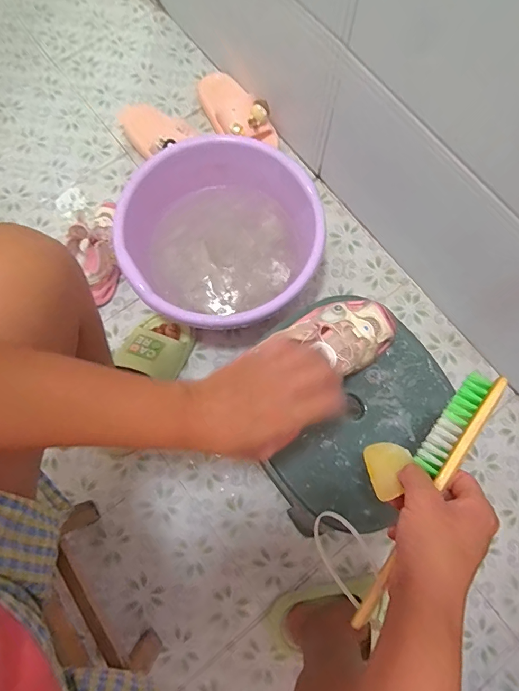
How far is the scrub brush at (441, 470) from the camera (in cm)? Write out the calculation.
Opposite edges: (501, 376), (352, 626)
Physical span across the line of sight: about 21.5 cm
Span in pixels = sqrt((501 - 352)^2 + (626 - 376)^2) = 291 px
Focal length: about 410 px
Depth = focal length * physical span / span in pixels = 410 * 21.5 / 291 = 30.3 cm
